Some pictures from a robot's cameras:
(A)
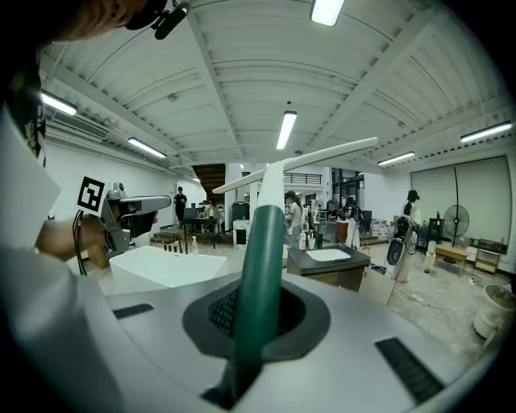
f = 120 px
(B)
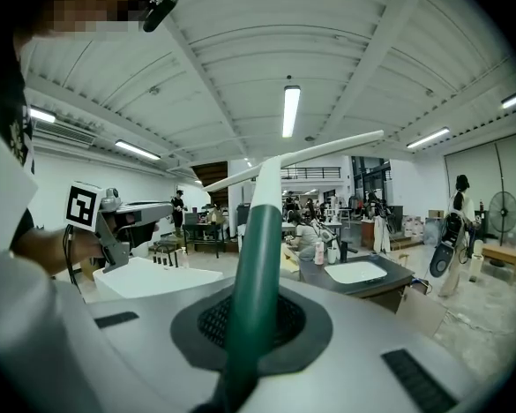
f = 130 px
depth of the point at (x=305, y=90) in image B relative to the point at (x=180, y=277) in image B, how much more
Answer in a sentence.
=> How much farther the point at (x=305, y=90) in image B is than the point at (x=180, y=277) in image B from the camera: 0.36 metres.
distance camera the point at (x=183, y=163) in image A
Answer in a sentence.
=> The camera is separated from the point at (x=183, y=163) in image A by 3.74 metres.
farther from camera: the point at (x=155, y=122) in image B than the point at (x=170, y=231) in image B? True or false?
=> False.
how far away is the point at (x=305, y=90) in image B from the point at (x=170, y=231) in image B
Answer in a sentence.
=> The actual distance between the point at (x=170, y=231) in image B and the point at (x=305, y=90) in image B is close to 5.74 metres.
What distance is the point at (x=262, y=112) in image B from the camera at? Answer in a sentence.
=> In camera coordinates, the point at (x=262, y=112) in image B has a depth of 2.08 metres.
